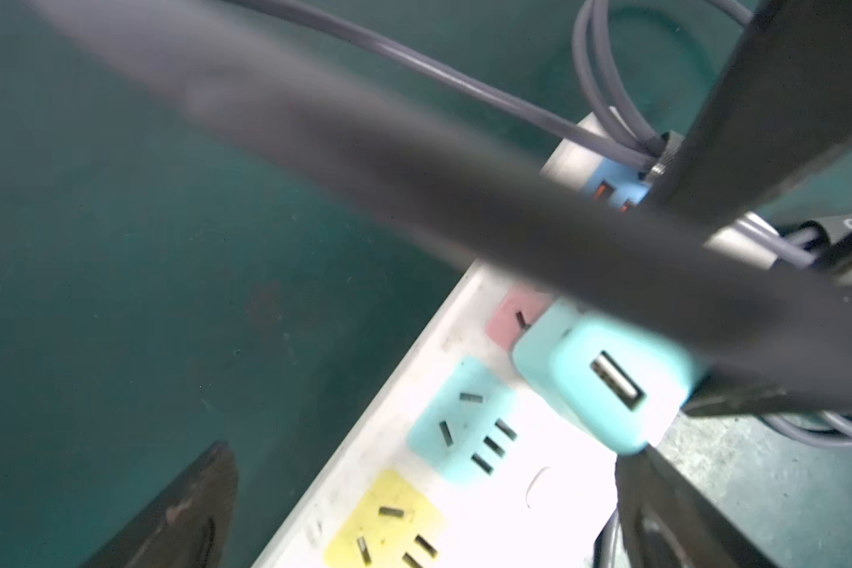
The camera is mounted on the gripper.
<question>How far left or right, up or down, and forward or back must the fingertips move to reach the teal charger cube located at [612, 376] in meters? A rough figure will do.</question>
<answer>right 0.04 meters / up 0.03 meters / forward 0.00 meters</answer>
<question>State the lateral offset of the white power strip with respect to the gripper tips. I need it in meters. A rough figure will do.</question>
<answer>right 0.03 meters</answer>
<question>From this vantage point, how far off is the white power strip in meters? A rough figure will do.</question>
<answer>0.12 meters</answer>
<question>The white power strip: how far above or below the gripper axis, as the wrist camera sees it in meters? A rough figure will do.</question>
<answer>down 0.04 meters</answer>
